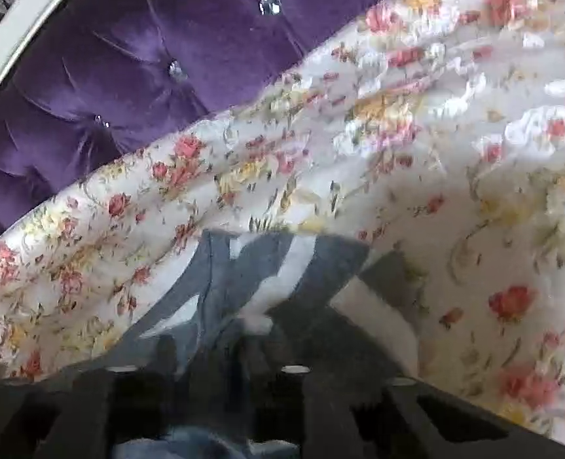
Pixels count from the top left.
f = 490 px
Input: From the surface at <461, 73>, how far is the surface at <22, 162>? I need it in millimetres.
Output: 399 mm
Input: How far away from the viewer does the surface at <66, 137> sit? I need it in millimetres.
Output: 407 mm
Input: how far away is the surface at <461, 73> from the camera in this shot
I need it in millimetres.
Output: 231 mm
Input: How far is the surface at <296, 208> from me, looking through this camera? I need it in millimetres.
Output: 234 mm
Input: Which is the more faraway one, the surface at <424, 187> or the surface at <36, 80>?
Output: the surface at <36, 80>
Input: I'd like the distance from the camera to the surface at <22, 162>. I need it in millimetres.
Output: 428 mm
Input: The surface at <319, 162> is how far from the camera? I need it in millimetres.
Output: 248 mm
